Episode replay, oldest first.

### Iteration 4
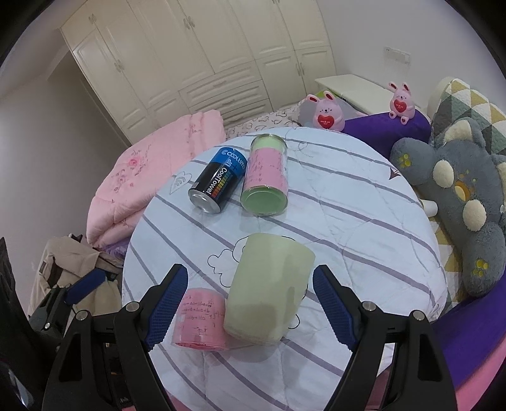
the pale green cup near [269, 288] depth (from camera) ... 16.2 centimetres

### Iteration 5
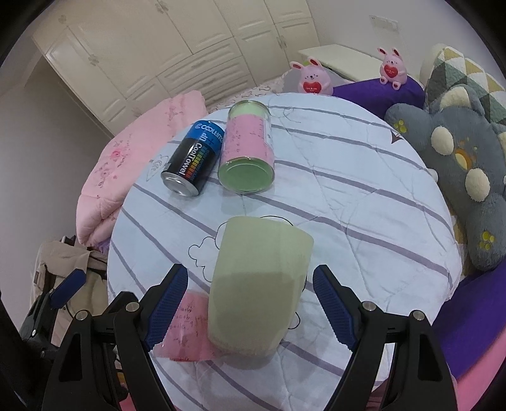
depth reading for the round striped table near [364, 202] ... 18.3 centimetres
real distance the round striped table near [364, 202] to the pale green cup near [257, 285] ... 14.5 centimetres

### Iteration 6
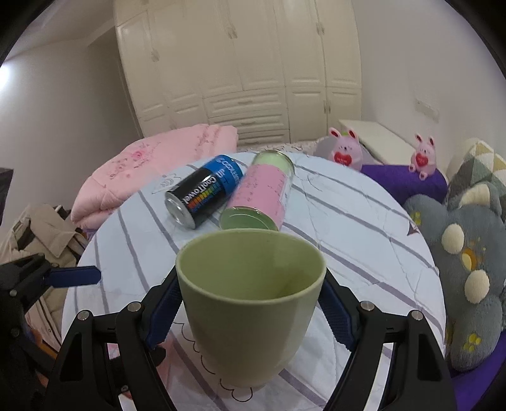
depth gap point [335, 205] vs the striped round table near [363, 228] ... 3.7 centimetres
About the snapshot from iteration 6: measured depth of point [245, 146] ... 189.2 centimetres
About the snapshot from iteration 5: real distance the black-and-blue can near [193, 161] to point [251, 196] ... 9.3 centimetres

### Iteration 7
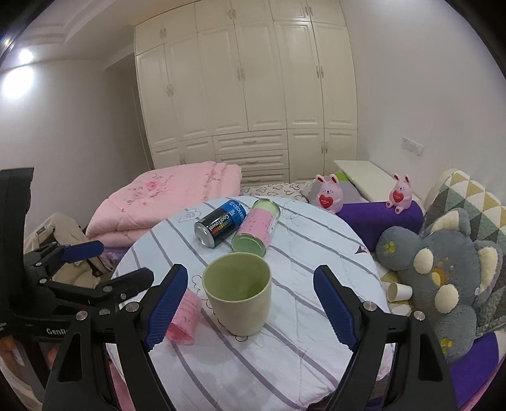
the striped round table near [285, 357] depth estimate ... 19.6 centimetres

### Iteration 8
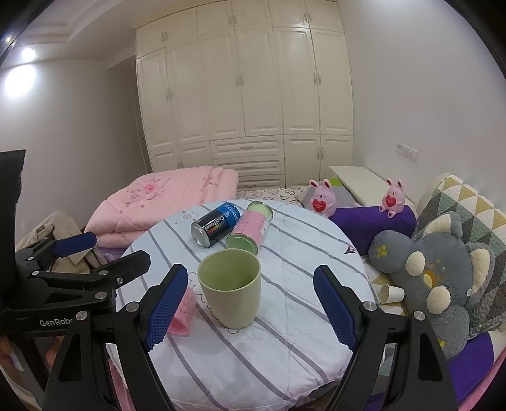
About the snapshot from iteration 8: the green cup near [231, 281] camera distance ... 27.2 centimetres

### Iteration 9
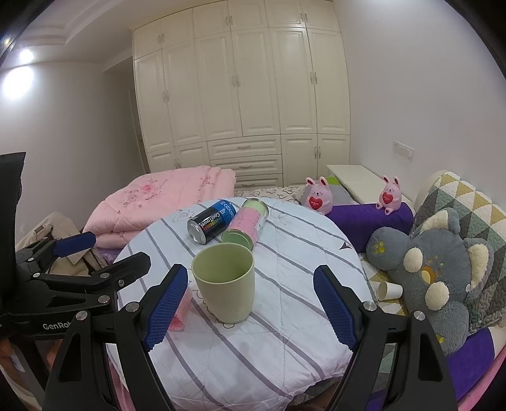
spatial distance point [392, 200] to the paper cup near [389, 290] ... 38.1 centimetres
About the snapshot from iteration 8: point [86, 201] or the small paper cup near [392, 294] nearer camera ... the small paper cup near [392, 294]
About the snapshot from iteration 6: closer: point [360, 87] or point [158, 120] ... point [360, 87]
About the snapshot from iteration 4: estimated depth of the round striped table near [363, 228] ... 22.3 centimetres
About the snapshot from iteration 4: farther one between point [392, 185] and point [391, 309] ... point [392, 185]
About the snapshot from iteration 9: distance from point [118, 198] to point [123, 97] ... 267.7 centimetres
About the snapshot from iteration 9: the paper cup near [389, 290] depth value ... 51.3 centimetres
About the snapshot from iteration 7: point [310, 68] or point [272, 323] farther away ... point [310, 68]
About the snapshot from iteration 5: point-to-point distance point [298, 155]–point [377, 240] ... 14.9 centimetres
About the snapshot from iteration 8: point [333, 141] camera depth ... 182.9 centimetres
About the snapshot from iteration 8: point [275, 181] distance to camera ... 211.1 centimetres
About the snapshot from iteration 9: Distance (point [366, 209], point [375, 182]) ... 71.0 centimetres
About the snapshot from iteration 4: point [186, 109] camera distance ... 165.3 centimetres
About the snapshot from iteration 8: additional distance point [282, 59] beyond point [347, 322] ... 137.2 centimetres
